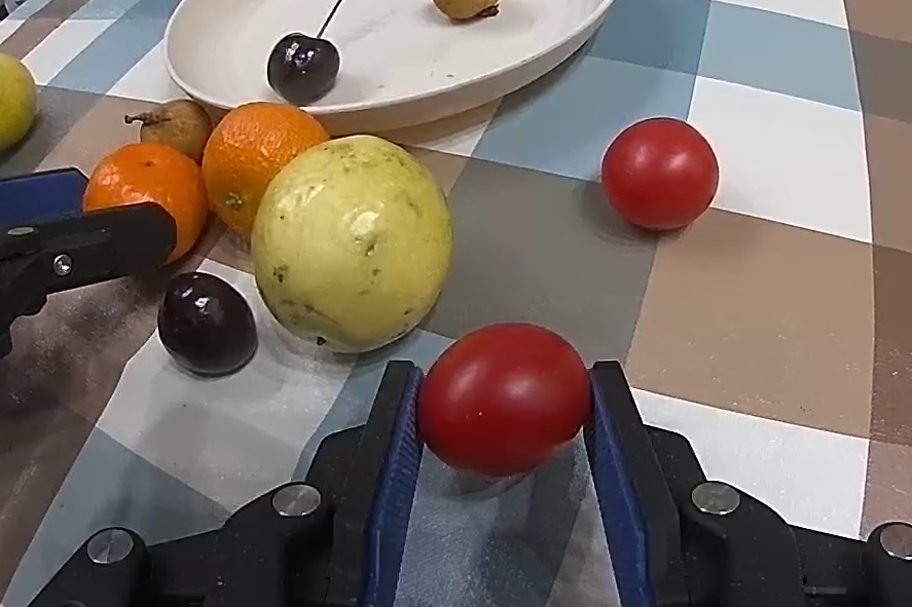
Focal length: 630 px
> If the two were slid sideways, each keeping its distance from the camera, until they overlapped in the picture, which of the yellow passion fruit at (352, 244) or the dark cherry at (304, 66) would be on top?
the yellow passion fruit
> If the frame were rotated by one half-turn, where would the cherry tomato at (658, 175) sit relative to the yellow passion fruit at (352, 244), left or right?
left
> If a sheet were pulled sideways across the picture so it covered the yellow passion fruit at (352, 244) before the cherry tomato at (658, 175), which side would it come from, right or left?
left
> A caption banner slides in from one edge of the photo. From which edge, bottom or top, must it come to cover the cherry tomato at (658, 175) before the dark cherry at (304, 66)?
bottom
